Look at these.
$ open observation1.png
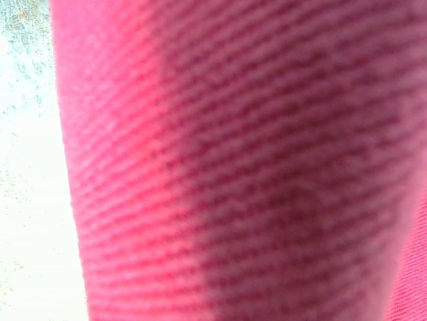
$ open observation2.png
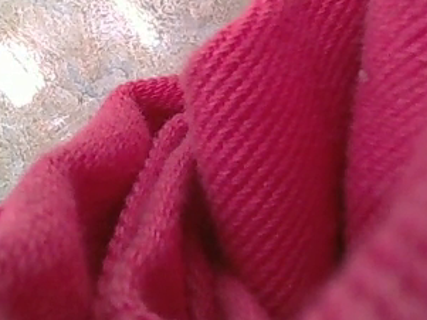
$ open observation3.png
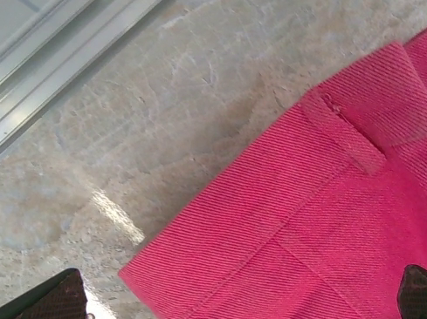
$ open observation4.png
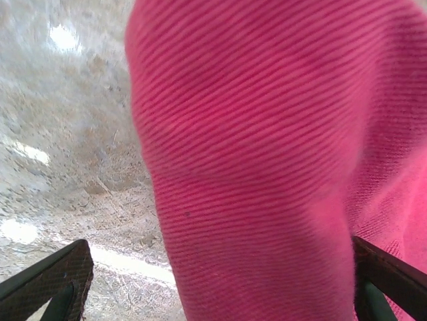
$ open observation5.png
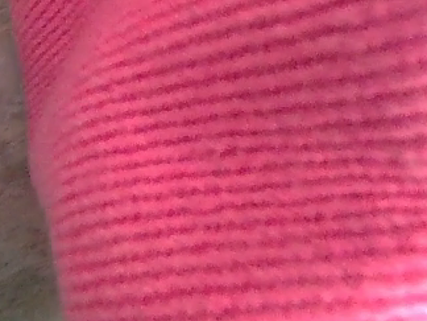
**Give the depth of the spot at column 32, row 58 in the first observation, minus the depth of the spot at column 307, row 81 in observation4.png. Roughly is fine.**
50 millimetres

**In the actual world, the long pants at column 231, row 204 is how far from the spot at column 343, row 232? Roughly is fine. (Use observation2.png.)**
15 millimetres

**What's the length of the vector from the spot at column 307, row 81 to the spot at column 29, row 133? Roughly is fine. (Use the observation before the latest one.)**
100 millimetres

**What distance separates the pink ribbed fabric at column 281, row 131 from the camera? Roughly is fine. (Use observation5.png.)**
61 millimetres

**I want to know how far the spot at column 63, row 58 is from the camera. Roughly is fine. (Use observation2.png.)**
107 millimetres

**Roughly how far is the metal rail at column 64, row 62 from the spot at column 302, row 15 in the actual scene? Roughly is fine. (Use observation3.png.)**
134 millimetres

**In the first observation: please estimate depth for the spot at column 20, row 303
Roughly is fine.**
121 millimetres

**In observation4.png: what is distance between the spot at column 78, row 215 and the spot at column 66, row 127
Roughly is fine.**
37 millimetres

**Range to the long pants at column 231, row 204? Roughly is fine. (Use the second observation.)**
70 millimetres

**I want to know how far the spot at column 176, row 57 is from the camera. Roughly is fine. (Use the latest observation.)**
62 millimetres

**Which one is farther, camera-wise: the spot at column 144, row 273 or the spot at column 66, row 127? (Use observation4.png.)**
the spot at column 144, row 273

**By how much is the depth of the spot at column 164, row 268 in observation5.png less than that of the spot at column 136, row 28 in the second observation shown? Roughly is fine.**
42 millimetres

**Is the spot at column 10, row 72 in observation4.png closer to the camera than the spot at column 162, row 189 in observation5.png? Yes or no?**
no

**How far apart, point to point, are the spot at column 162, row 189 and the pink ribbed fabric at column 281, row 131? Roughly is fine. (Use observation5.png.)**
15 millimetres

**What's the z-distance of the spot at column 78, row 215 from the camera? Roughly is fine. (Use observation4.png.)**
111 millimetres

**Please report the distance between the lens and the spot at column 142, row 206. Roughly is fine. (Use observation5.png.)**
62 millimetres

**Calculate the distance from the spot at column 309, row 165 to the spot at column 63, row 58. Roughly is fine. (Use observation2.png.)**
59 millimetres

